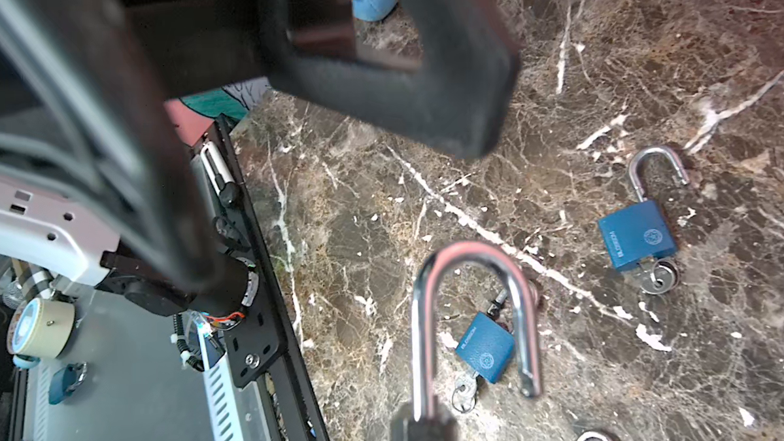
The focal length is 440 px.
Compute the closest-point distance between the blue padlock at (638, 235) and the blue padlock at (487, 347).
80 mm

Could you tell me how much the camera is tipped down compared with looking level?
47 deg

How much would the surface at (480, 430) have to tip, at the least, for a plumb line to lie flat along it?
90 deg

